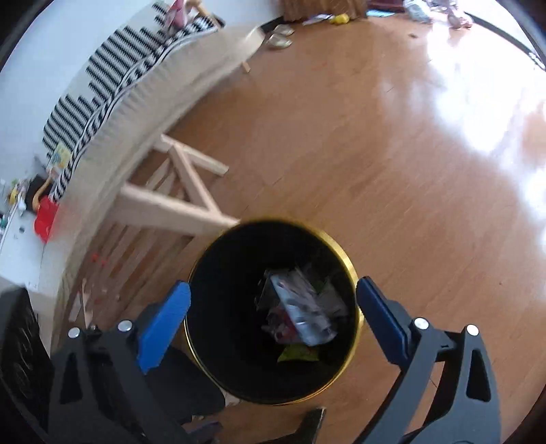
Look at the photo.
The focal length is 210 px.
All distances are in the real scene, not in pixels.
Operator: What's the straight distance from the spot at column 381, row 301 over to the spot at column 318, row 151? A rough figure will do.
Robot: Straight line: 24 inches.
Operator: Depth comparison between the spot at column 232, row 99 and the spot at column 381, row 301: which is farther?
Robot: Probably the spot at column 232, row 99.
Operator: Next: depth of the spot at column 318, row 151 minus depth of the spot at column 452, row 195. A rough figure will do.
Robot: Looks like 8 inches.
Operator: Find how much deeper the spot at column 275, row 106 is than the spot at column 406, row 137 in this image. A rough figure will do.
Robot: It's 11 inches deeper.
Operator: What's the distance from my viewpoint to the spot at column 188, row 127? A rough figure will do.
Robot: 41 inches.
